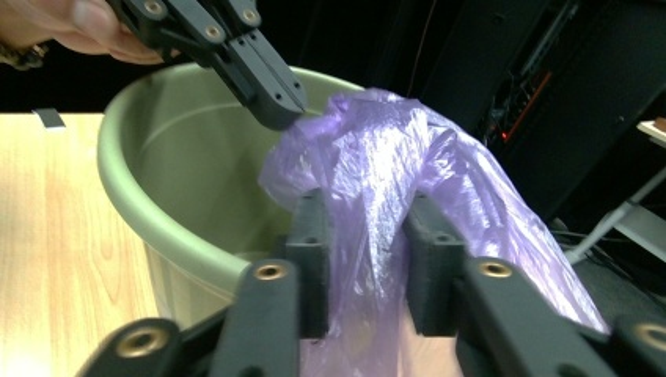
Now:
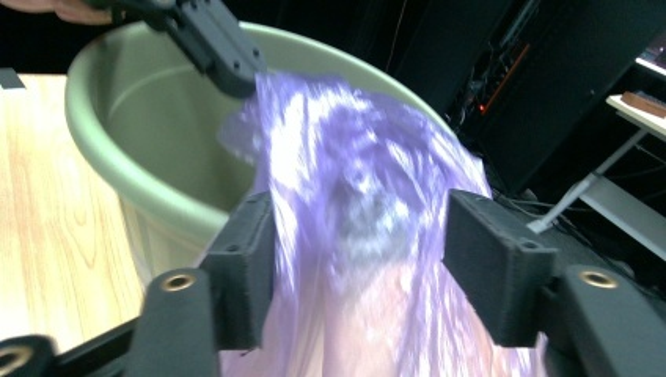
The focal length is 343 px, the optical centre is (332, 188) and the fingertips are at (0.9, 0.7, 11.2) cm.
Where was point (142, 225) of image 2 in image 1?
[163, 269]
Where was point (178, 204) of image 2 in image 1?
[199, 251]
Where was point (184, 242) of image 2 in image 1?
[206, 288]
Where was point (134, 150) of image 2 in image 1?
[159, 189]
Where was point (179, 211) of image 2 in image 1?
[200, 258]
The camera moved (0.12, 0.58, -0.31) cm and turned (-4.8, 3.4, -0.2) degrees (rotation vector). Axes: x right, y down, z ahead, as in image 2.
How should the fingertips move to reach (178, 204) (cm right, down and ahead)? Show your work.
Same point in image 1: (199, 251)
Lens distortion: small
Without the rotation = (199, 251) rotated by (4.8, -3.4, 0.2) degrees = (177, 222)
Disparity in y = 222 - 204 = 18 px
Pixels from centre = 222 - 188 = 34 px
Depth = (focal length * move down - pixels from centre * move ahead) / disparity = (343 * 0.58 - 34 * (-0.31)) / 18 = (198.94 - (-10.54)) / 18 = 209.48 / 18 = 11.6 cm
Right of the camera = (x - centre x) * depth / focal length = (178 - 332) * 11.6 / 343 = -5.2 cm
Down from the camera = (y - centre y) * depth / focal length = (204 - 188) * 11.6 / 343 = 0.5 cm
Offset = (right, down, depth) - fingertips = (-5.2, 0.5, 11.6) - (0.9, 0.7, 11.2) = (-6.1, -0.2, 0.4) cm
Between the fingers? no
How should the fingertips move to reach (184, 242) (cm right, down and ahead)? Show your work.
Same point in image 1: (206, 288)
Lens distortion: small
Without the rotation = (206, 288) rotated by (4.8, -3.4, 0.2) degrees = (185, 259)
Disparity in y = 259 - 242 = 17 px
Pixels from centre = 259 - 188 = 71 px
Depth = (focal length * move down - pixels from centre * move ahead) / disparity = (343 * 0.58 - 71 * (-0.31)) / 17 = (198.94 - (-22.01)) / 17 = 220.95 / 17 = 13.0 cm
Right of the camera = (x - centre x) * depth / focal length = (184 - 332) * 13.0 / 343 = -5.6 cm
Down from the camera = (y - centre y) * depth / focal length = (242 - 188) * 13.0 / 343 = 2.0 cm
Offset = (right, down, depth) - fingertips = (-5.6, 2.0, 13.0) - (0.9, 0.7, 11.2) = (-6.5, 1.3, 1.8) cm
Between the fingers? no
